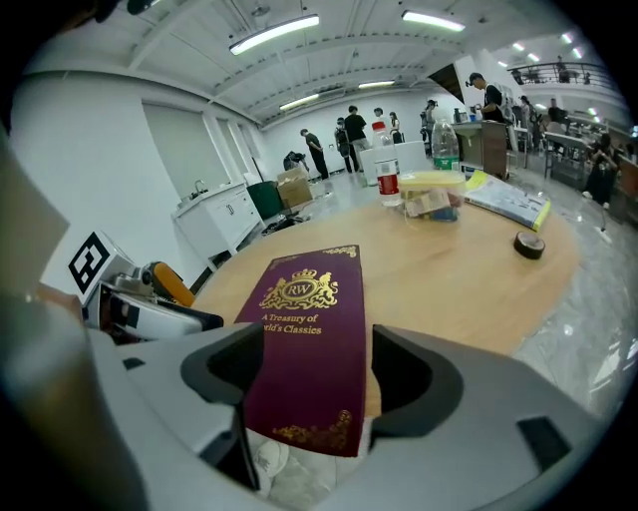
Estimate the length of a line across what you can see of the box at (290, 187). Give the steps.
True size ~ 55.8 cm
Edge pixels: (279, 192), (307, 182)
Size in the image = sqrt((307 - 279)**2 + (192 - 182)**2) = 30 px
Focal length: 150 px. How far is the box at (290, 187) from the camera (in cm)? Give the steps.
Distance = focal length * true size / size in the image = 150 * 55.8 / 30 = 279.0 cm
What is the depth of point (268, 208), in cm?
262.7
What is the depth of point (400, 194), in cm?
30.9
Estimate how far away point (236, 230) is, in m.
1.600
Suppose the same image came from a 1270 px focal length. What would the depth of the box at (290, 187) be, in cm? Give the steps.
Distance = focal length * true size / size in the image = 1270 * 55.8 / 30 = 2362.2 cm
